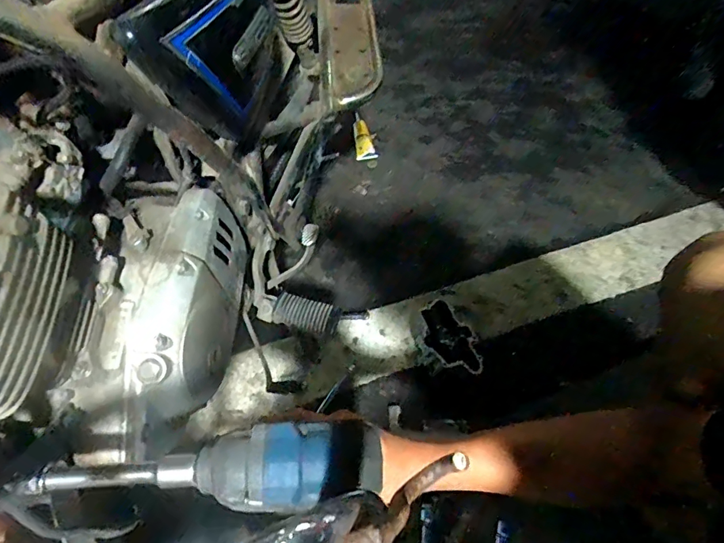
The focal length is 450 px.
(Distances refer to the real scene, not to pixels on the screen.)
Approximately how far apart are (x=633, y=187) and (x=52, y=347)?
1286 mm

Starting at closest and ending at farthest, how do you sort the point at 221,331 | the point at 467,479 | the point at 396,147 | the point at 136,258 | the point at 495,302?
the point at 467,479 < the point at 136,258 < the point at 221,331 < the point at 495,302 < the point at 396,147

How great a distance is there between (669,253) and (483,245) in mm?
431

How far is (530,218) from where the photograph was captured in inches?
46.00

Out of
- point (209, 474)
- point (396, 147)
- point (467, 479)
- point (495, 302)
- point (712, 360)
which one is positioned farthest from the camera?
point (396, 147)

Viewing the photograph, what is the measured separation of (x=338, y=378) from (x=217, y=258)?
0.44 meters

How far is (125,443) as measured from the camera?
1.363ft

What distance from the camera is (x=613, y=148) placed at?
3.373 ft

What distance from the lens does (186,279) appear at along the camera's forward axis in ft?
1.51

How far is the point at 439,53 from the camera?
1.06m

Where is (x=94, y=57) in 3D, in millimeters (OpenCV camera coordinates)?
(-214, -171, 361)

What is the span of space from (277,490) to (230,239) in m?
0.33

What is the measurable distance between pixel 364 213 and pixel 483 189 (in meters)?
0.30

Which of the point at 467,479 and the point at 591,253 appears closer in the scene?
the point at 467,479

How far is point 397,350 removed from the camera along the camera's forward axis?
2.961 ft

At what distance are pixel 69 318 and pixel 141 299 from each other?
6.1 cm

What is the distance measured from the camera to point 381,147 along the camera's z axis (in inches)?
51.16

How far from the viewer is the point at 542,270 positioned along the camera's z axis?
1007mm

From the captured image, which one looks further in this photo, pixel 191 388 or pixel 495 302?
pixel 495 302

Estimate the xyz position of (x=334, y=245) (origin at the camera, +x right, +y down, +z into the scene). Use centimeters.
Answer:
(-6.6, -6.3, 108.6)

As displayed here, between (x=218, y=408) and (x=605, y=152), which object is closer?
(x=218, y=408)

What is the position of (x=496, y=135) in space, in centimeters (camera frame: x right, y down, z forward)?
(35.4, -35.9, 119.2)

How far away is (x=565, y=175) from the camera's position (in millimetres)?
1161
